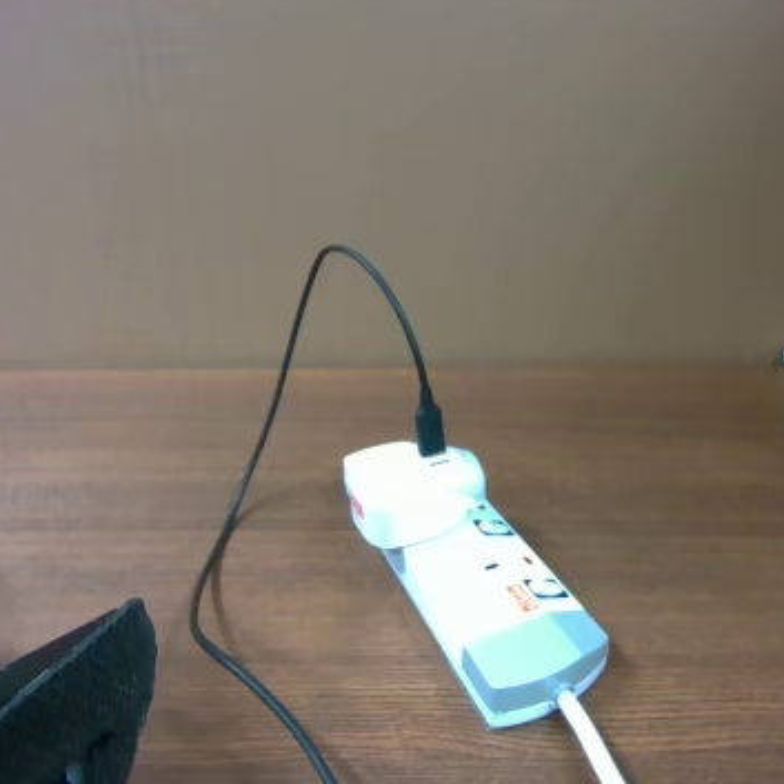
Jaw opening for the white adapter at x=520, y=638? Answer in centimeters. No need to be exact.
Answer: approx. 7 centimeters
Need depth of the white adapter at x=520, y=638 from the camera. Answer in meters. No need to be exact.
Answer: approx. 0.32 meters
